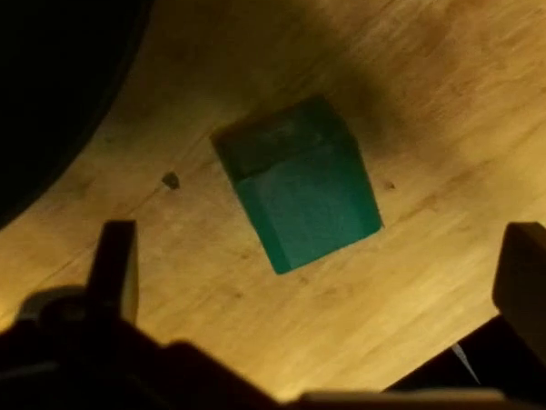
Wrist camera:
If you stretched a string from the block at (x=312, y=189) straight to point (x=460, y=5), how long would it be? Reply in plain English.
approx 74 millimeters
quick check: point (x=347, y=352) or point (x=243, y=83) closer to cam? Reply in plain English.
Pretty sure it's point (x=243, y=83).
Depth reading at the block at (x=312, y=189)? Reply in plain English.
Estimated at 204 millimeters.
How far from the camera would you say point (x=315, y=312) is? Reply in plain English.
Point (x=315, y=312) sits about 263 millimeters away.
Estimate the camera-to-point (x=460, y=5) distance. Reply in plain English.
Roughly 216 millimeters from the viewpoint.
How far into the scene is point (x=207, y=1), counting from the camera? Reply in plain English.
I'd estimate 193 millimeters.
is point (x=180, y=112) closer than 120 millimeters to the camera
No.
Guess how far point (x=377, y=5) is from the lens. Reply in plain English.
Depth: 208 millimeters.
